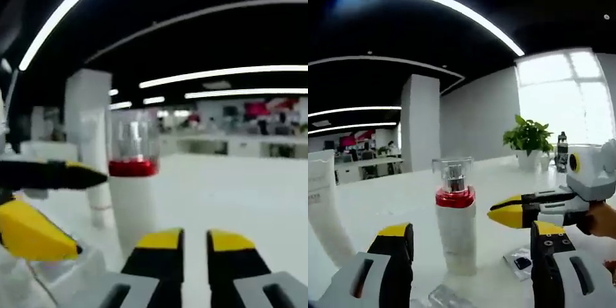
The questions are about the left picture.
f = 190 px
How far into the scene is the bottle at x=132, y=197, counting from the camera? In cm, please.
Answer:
15 centimeters
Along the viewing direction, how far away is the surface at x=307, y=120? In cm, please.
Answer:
337 centimeters
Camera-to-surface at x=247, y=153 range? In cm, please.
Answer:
202 centimeters
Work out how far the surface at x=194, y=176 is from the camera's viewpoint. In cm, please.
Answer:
57 centimeters
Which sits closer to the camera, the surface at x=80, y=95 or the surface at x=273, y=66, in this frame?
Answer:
the surface at x=273, y=66
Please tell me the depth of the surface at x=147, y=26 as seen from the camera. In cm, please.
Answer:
274 centimeters
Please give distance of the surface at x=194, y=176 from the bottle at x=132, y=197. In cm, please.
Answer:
45 centimeters
